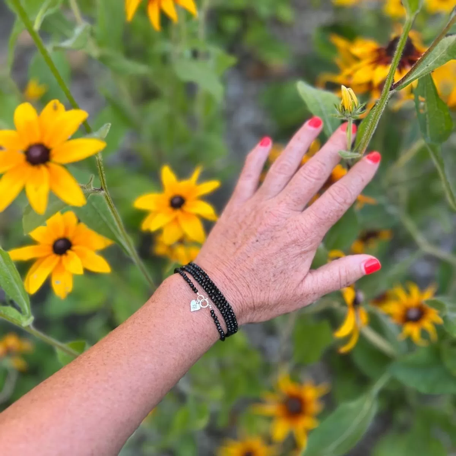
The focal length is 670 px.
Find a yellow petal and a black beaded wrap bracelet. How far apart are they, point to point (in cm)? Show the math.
Yellow petal: at (76, 150), depth ≈ 46.2 cm
Black beaded wrap bracelet: at (198, 301), depth ≈ 55.9 cm
Offset across the image ≈ 14.0 cm
Depth offset = 55.9 − 46.2 = 9.7 cm
Distance = √(offset across the image² + depth offset²) = √(14.0² + 9.7²) = 17.0 cm
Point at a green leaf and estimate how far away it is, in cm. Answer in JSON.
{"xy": [431, 112], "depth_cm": 58.0}
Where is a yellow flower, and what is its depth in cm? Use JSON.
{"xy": [61, 253], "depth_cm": 56.8}
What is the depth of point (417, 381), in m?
0.674
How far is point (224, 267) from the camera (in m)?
0.580
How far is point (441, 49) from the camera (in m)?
0.497
